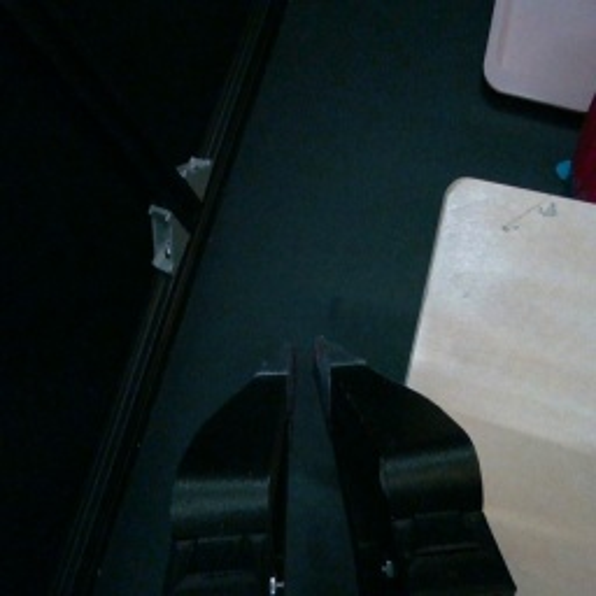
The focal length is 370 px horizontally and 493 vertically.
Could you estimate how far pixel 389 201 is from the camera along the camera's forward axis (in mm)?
276

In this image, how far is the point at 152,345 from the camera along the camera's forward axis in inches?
11.49

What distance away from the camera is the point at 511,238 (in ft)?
0.42

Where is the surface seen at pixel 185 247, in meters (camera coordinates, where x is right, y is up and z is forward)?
(-0.096, 0.032, 0.307)

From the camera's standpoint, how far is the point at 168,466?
266 mm

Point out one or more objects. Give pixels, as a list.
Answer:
- box (513, 303)

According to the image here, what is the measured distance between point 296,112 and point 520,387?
258mm

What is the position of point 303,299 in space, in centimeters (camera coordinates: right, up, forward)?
(0.4, 0.0, 27.3)

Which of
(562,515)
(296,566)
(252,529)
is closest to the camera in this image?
(252,529)

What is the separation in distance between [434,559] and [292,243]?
0.23 m

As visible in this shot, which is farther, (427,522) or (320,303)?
(320,303)

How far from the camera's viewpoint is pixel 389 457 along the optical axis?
7.3cm

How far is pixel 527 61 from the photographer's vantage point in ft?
0.90

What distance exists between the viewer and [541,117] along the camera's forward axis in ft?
0.87

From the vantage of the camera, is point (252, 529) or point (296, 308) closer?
point (252, 529)

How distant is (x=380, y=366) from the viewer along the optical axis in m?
0.25

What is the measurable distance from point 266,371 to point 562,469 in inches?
3.66

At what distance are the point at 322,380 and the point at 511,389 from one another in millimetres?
63
